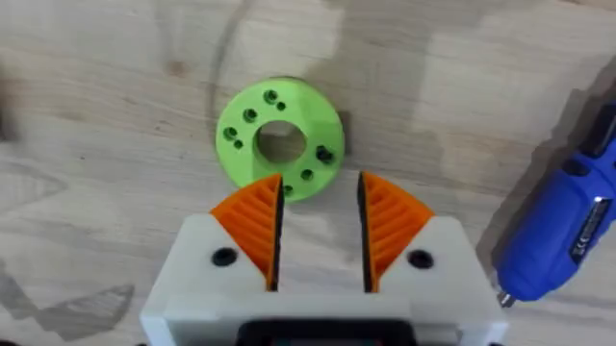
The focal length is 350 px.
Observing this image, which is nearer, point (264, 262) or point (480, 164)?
point (264, 262)

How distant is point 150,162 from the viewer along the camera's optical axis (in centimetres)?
27.0

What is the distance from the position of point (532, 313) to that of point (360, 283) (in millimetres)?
158

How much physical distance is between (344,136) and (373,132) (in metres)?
0.027

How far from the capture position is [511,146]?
0.843 feet

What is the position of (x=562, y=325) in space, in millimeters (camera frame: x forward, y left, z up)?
(319, -227, -143)

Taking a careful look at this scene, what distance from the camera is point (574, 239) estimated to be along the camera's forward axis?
234mm

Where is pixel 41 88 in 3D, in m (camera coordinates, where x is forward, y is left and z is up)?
(0.251, 0.193, 0.057)

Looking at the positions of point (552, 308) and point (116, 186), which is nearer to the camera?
point (116, 186)

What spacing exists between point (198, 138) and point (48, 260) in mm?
185

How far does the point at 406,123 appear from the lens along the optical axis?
0.253 metres

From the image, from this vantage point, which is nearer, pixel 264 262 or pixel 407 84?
pixel 264 262

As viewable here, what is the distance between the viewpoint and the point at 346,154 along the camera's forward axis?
0.862 ft

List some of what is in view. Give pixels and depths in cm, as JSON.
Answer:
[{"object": "green disc", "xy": [279, 139], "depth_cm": 25.8}]

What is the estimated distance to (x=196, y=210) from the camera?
0.285m

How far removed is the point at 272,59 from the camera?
23.9 cm

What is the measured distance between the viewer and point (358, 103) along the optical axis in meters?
0.248

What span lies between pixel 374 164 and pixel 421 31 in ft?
0.319
